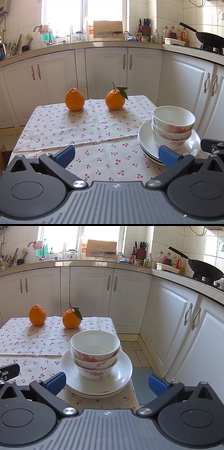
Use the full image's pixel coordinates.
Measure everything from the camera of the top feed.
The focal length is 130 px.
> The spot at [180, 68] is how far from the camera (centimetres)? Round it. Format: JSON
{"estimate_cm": 93}
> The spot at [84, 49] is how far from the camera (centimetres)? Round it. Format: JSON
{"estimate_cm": 98}
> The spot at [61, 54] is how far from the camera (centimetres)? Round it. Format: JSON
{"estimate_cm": 96}
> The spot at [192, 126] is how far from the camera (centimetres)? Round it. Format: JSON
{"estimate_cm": 25}
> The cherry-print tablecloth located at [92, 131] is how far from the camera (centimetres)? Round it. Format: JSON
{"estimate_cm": 41}
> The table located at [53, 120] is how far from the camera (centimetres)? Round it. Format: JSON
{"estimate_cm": 46}
